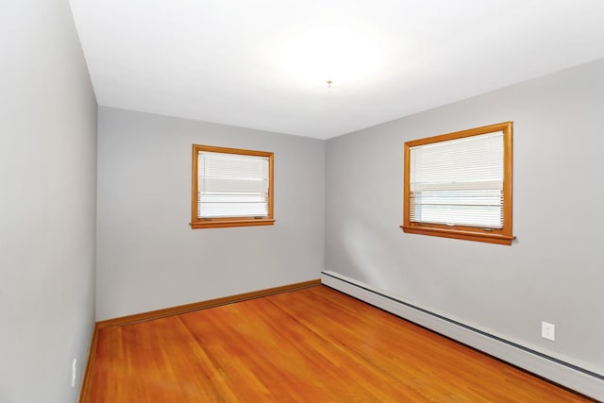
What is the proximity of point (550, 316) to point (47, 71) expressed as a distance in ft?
11.4

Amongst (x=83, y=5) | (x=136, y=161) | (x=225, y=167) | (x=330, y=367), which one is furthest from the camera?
(x=225, y=167)

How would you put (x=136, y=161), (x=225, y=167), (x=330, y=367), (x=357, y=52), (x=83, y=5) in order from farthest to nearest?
1. (x=225, y=167)
2. (x=136, y=161)
3. (x=330, y=367)
4. (x=357, y=52)
5. (x=83, y=5)

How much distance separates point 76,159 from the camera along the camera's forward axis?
1.83 m

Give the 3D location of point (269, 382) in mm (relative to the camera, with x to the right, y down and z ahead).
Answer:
(-251, 1394, 2234)

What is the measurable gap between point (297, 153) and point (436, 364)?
10.4 feet

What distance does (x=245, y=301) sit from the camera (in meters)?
3.92

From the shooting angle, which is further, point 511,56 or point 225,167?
point 225,167

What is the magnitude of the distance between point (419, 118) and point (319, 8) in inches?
85.1

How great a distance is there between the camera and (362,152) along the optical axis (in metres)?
4.03

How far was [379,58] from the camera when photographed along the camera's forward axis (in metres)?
2.04

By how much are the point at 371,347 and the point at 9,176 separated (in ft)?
9.24

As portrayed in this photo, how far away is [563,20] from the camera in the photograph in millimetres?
1623

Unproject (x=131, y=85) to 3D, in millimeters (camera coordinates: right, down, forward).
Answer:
(-1490, -1015, 2539)

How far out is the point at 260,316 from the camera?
3430 millimetres

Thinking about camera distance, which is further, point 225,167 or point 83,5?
point 225,167

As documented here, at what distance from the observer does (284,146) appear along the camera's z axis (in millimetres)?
4332

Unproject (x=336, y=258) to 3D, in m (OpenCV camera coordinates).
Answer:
(0.53, 0.88, 4.49)

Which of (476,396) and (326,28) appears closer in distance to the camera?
(326,28)

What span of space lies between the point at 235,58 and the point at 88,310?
2.38 metres

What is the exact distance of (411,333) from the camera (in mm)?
3006

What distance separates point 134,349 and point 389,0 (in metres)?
3.32

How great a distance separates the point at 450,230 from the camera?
2.97 meters
